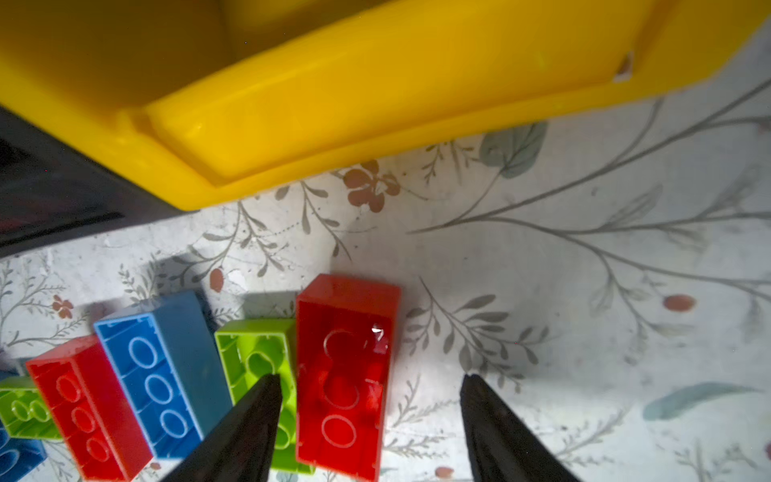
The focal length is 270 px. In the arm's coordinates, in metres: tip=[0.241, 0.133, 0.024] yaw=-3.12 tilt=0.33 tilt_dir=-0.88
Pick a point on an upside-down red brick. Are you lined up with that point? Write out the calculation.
Upside-down red brick: at (341, 366)
Going straight down, the gripper lands at: (375, 390)
Gap right in the image ≈ -0.011 m
Gap up in the image ≈ 0.010 m
Image right, in the arm's axes = (cos(yaw), sin(yaw)) = (cos(-3.12), sin(-3.12)) = (-1.000, -0.022)
Image up, in the arm's axes = (-sin(yaw), cos(yaw)) = (0.022, -1.000)
Move = gap right × image right + gap up × image up = -0.011 × (-1.000, -0.022) + 0.010 × (0.022, -1.000) = (0.011, -0.010) m
Goal = tip + move = (0.241, 0.133) + (0.011, -0.010) = (0.252, 0.123) m
Distance to move = √(0.011² + (-0.010)²) = 0.015 m
Lined up (within 0.02 m)? 0.015 < 0.02, so yes
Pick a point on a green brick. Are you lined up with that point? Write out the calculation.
Green brick: at (254, 350)
Going straight down, the gripper lands at: (375, 390)
Gap right in the image ≈ -0.052 m
Gap up in the image ≈ 0.003 m
Image right, in the arm's axes = (cos(yaw), sin(yaw)) = (cos(-3.12), sin(-3.12)) = (-1.000, -0.022)
Image up, in the arm's axes = (-sin(yaw), cos(yaw)) = (0.022, -1.000)
Move = gap right × image right + gap up × image up = -0.052 × (-1.000, -0.022) + 0.003 × (0.022, -1.000) = (0.052, -0.002) m
Goal = tip + move = (0.241, 0.133) + (0.052, -0.002) = (0.293, 0.131) m
Distance to move = √(0.052² + (-0.002)²) = 0.052 m
Lined up (within 0.02 m)? 0.052 ≥ 0.02, so no
